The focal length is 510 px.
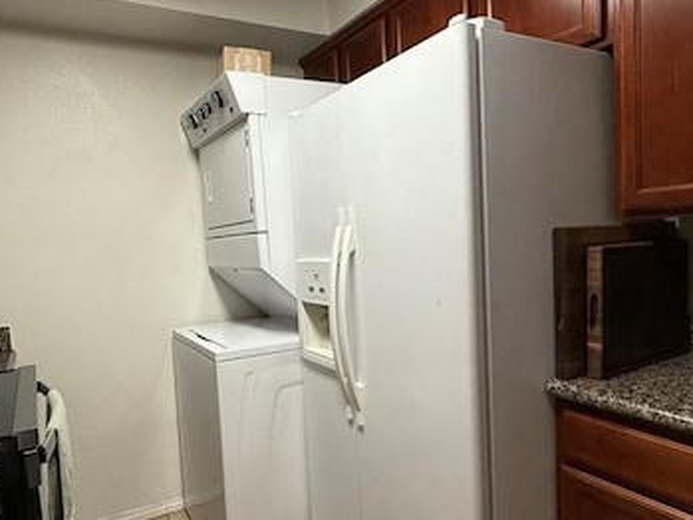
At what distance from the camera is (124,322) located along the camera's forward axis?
239cm

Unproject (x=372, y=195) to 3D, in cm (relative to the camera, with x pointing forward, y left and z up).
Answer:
(150, -7, 18)

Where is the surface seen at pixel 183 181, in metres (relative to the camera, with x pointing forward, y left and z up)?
(2.53, 0.82, 0.38)

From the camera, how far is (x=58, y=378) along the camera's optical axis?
225 centimetres

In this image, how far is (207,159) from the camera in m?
2.42

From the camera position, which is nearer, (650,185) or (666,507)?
(666,507)

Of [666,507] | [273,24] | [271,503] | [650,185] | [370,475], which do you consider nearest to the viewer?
[666,507]

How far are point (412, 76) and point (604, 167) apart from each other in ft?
1.94

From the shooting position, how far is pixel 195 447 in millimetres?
2212

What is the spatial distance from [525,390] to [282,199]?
1.19 m

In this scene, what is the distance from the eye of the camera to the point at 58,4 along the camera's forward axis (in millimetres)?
2048

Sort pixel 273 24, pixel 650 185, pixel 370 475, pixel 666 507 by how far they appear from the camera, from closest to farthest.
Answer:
1. pixel 666 507
2. pixel 650 185
3. pixel 370 475
4. pixel 273 24

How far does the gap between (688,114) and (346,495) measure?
4.94 feet

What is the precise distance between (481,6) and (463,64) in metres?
0.75

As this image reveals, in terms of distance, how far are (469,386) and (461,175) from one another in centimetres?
50

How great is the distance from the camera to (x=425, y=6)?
2.00 metres

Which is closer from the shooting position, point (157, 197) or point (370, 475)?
point (370, 475)

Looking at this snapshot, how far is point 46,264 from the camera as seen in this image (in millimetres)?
2237

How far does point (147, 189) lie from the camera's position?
245 centimetres

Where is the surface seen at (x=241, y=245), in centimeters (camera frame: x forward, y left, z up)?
(215, 45, 6)

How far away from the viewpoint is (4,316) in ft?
7.07

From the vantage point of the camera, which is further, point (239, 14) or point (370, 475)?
point (239, 14)

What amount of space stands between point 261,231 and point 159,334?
2.88 feet
